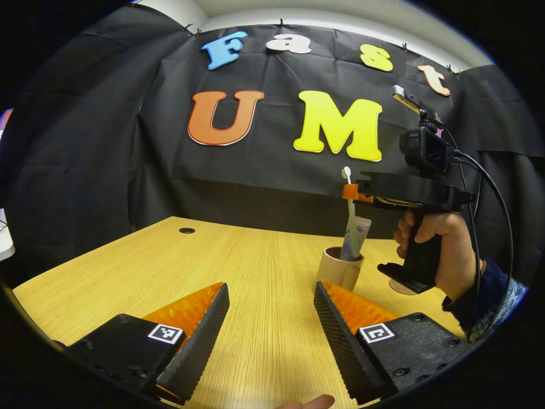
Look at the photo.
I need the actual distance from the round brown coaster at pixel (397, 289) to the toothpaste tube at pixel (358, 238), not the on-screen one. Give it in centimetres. Around 19.2 centimeters
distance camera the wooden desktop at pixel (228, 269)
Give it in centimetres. Around 35.0 centimeters
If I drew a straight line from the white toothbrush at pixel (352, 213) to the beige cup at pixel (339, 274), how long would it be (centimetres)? Around 11.3 centimeters
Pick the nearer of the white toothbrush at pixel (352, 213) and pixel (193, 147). The white toothbrush at pixel (352, 213)
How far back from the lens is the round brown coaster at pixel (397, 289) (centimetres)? Around 29.8 centimeters
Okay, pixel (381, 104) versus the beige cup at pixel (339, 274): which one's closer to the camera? The beige cup at pixel (339, 274)
